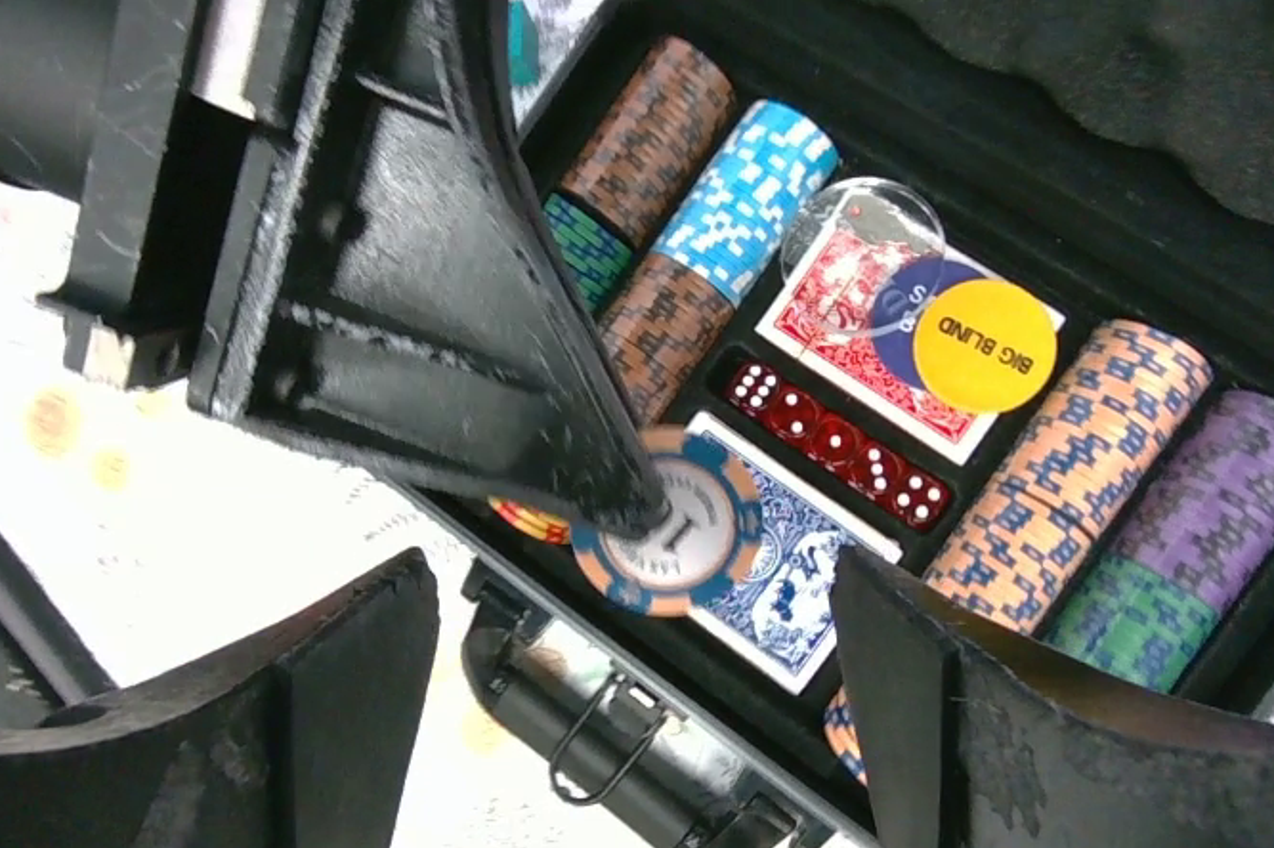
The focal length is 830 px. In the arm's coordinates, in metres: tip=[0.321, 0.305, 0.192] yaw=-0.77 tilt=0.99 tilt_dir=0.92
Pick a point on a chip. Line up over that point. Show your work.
Chip: at (667, 572)
Going straight down, the gripper lands at: (652, 561)
Error right in the image ~ 0.003 m
Error up in the image ~ -0.001 m
Image right, in the arm's axes = (cos(yaw), sin(yaw)) = (cos(-0.77), sin(-0.77)) = (0.718, -0.696)
Image up, in the arm's axes = (-sin(yaw), cos(yaw)) = (0.696, 0.718)
Move = error right * image right + error up * image up = 0.003 * (0.718, -0.696) + (-0.001) * (0.696, 0.718) = (0.001, -0.003) m
Goal = tip + move = (0.321, 0.305) + (0.001, -0.003) = (0.322, 0.302) m
Distance to move = sqrt(0.001**2 + (-0.003)**2) = 0.003 m
Lined up already (within 0.02 m)? 0.003 < 0.02, so yes
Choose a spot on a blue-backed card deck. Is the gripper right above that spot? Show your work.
Blue-backed card deck: at (768, 619)
Going straight down, the gripper lands at: (652, 561)
Error right in the image ~ 0.019 m
Error up in the image ~ -0.023 m
Image right, in the arm's axes = (cos(yaw), sin(yaw)) = (cos(-0.77), sin(-0.77)) = (0.718, -0.696)
Image up, in the arm's axes = (-sin(yaw), cos(yaw)) = (0.696, 0.718)
Move = error right * image right + error up * image up = 0.019 * (0.718, -0.696) + (-0.023) * (0.696, 0.718) = (-0.002, -0.030) m
Goal = tip + move = (0.321, 0.305) + (-0.002, -0.030) = (0.319, 0.275) m
Distance to move = sqrt((-0.002)**2 + (-0.030)**2) = 0.030 m
Lined up (within 0.02 m)? 0.030 >= 0.02, so no
